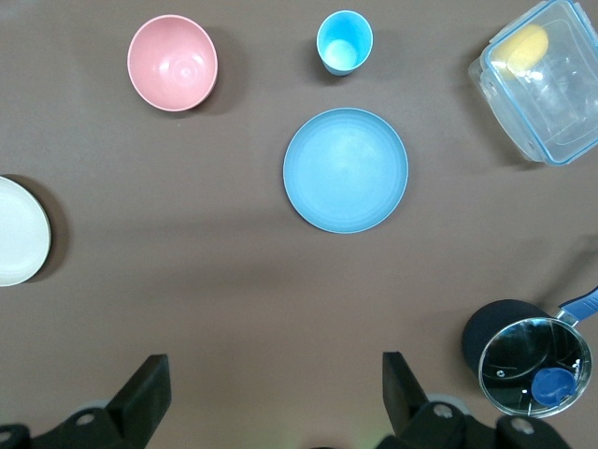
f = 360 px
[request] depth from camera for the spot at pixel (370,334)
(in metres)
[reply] 0.642 metres.
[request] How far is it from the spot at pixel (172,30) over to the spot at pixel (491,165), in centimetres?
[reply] 54.3 centimetres.
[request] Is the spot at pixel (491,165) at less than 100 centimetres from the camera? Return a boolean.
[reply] True
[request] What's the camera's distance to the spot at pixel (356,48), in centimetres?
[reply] 55.3 centimetres.
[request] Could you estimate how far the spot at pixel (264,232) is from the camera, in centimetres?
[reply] 62.1 centimetres.
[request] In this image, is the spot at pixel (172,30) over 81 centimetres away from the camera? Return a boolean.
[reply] False
